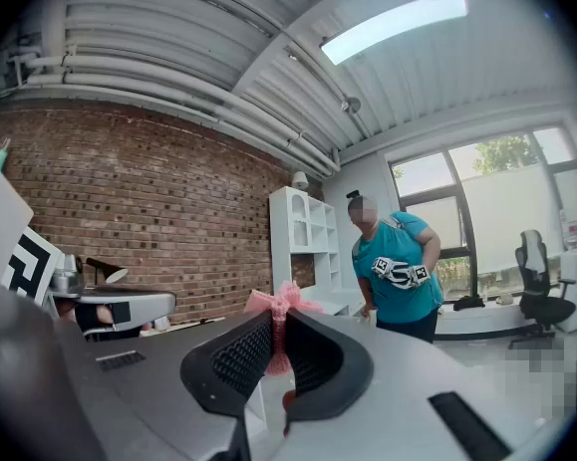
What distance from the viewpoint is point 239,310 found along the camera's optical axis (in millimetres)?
1212

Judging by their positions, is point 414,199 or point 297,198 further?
point 414,199

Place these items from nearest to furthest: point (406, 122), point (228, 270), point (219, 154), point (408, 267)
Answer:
point (408, 267) → point (228, 270) → point (219, 154) → point (406, 122)

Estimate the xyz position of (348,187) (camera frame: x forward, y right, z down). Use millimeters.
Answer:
(2356, 986, -707)

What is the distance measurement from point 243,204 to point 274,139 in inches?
33.04

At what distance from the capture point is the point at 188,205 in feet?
3.49

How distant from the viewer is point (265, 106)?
1.46 m

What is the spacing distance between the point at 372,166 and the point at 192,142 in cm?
241.2

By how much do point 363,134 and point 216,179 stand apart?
2.33 metres

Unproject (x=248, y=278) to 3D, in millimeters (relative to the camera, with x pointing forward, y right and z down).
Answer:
(1350, -374, 451)

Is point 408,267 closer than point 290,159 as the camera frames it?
Yes

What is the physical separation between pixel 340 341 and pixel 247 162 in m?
1.80

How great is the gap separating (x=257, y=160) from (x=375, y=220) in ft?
4.71

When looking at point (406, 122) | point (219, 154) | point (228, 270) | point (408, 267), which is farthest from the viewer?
point (406, 122)

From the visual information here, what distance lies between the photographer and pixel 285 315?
0.321 feet

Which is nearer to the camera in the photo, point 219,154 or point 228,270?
point 228,270

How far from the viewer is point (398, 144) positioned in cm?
184.2

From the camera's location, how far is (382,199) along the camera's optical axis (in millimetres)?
1988

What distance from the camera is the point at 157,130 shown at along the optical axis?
891 millimetres

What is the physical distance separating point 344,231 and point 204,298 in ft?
6.74

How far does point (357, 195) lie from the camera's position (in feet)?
3.47

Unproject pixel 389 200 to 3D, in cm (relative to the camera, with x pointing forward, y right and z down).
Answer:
(194.3, 145.2, -43.5)

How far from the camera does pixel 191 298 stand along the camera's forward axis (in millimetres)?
953
